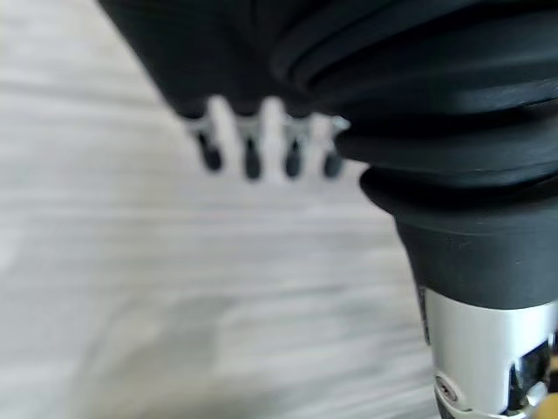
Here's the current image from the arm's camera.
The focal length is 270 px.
1. From where the camera stands, is the surface at x=515, y=299 or the surface at x=33, y=241 closer?
the surface at x=515, y=299
2. Please tell me whether the surface at x=527, y=397 or the surface at x=126, y=336 is farther from the camera.
the surface at x=126, y=336
3. Please compute the straight-line distance between the surface at x=527, y=397 and the surface at x=516, y=280.
around 0.055 m
4. Pick the nearer of the surface at x=136, y=188 and the surface at x=516, y=280.
the surface at x=516, y=280
5. Checking: how far is the surface at x=173, y=133 from my camera right now?
around 0.525 m
